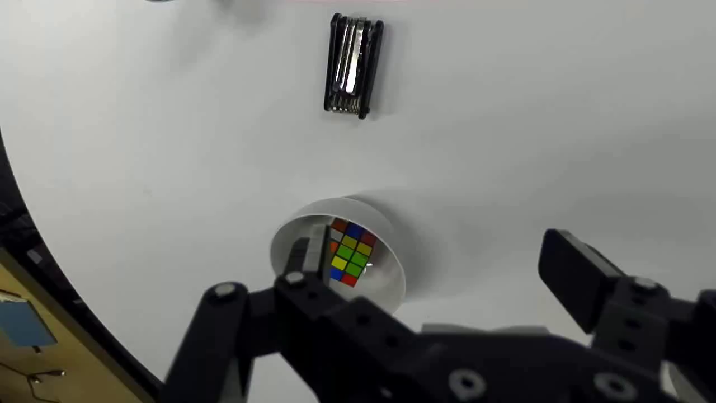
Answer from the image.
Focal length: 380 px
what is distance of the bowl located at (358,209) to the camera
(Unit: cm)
39.5 cm
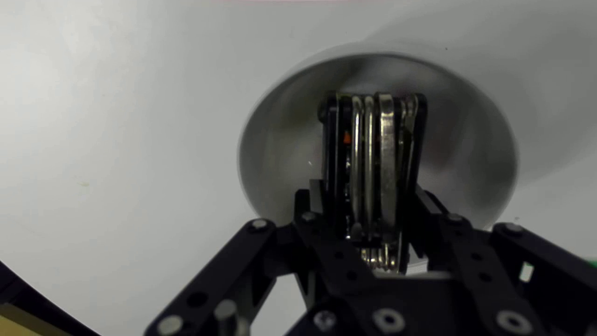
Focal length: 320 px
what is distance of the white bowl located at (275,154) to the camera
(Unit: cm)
24.3 cm
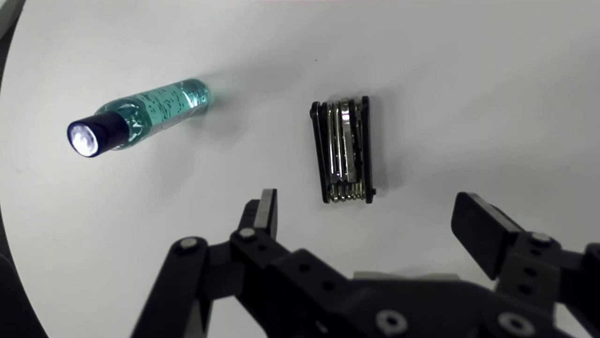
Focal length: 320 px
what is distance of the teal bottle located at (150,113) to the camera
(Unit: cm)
22.2 cm
